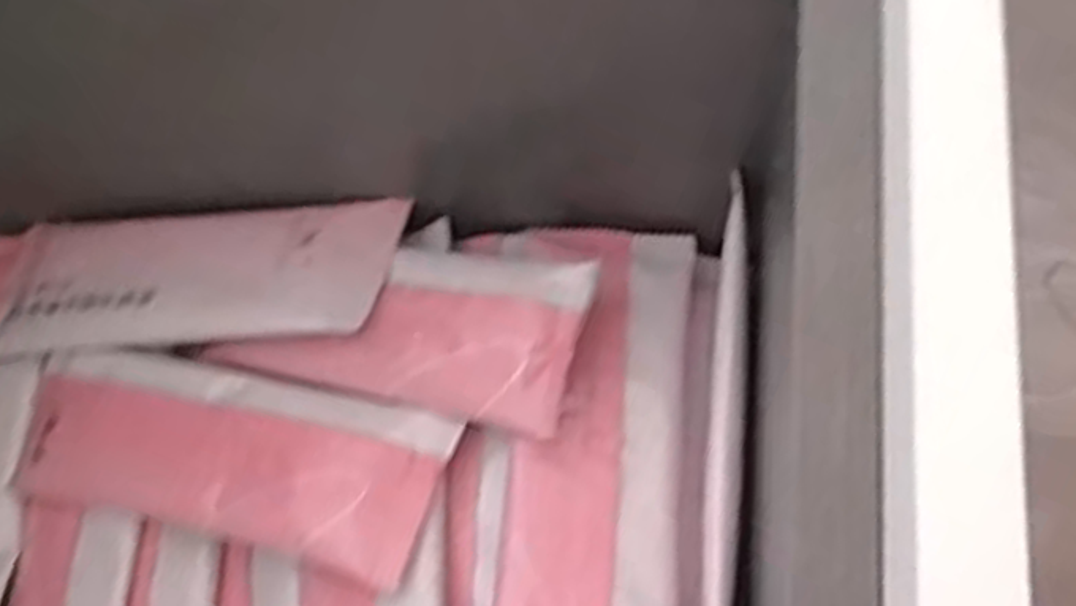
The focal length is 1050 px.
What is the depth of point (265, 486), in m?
0.341
